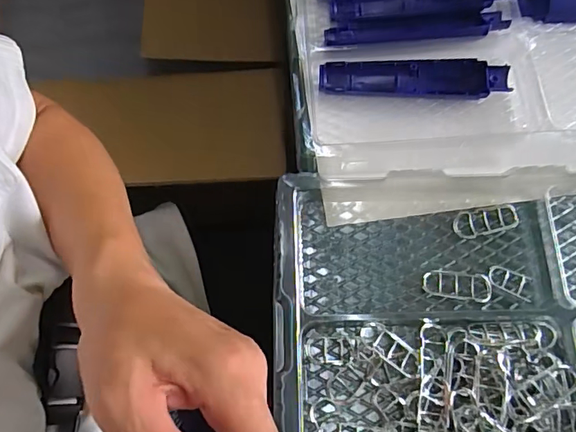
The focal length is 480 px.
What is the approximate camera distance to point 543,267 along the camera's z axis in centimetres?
39.1

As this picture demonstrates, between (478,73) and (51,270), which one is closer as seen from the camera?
(51,270)

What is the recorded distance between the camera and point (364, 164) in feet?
1.390

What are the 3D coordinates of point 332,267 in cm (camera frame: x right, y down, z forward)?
(3.7, 4.2, 39.4)

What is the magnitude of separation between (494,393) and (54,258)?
33.5 centimetres

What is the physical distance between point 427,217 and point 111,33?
1.999 ft

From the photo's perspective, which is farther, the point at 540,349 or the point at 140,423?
the point at 540,349

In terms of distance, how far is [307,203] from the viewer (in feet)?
1.338

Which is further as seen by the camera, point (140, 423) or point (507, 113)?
point (507, 113)

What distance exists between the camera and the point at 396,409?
35.6cm

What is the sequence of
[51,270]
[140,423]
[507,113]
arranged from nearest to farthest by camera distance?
1. [140,423]
2. [51,270]
3. [507,113]

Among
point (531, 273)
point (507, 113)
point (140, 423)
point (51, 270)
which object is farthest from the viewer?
point (507, 113)

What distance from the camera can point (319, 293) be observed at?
387 mm

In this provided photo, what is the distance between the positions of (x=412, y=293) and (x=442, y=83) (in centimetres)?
19.9

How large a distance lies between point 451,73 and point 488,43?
5.2 centimetres

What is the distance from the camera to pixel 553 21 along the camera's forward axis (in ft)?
1.545

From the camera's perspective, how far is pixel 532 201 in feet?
1.351

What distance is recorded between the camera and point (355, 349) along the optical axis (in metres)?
0.367

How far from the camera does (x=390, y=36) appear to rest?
456 mm

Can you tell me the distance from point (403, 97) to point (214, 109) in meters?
0.298

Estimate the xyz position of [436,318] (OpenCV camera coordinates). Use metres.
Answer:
(0.114, 0.079, 0.369)

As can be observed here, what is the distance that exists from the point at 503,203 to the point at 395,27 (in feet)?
0.639

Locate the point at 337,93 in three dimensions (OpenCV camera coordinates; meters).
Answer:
(0.046, -0.115, 0.450)
